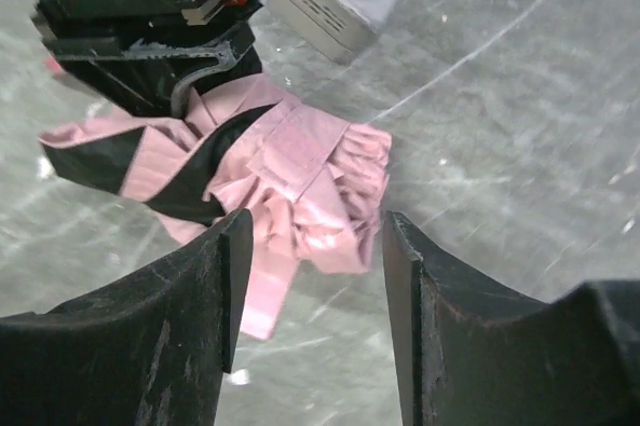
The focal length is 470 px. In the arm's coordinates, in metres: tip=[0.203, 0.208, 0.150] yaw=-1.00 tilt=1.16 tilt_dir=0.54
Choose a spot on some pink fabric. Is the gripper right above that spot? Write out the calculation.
Pink fabric: pixel (302, 166)
Where the gripper would land: (313, 255)
Gap right in the picture ≈ -0.006 m
Gap up in the picture ≈ 0.042 m
Picture right, in the arm's axes = (cos(yaw), sin(yaw)) = (cos(-1.00), sin(-1.00)) = (0.540, -0.841)
Picture up, in the arm's axes = (-sin(yaw), cos(yaw)) = (0.841, 0.540)
Move = gap right * picture right + gap up * picture up = -0.006 * (0.540, -0.841) + 0.042 * (0.841, 0.540) = (0.032, 0.028) m
Goal = tip + move = (0.203, 0.208) + (0.032, 0.028) = (0.235, 0.236) m
Length of the move = sqrt(0.032^2 + 0.028^2) = 0.043 m
Lined up (within 0.02 m)? 0.043 >= 0.02, so no
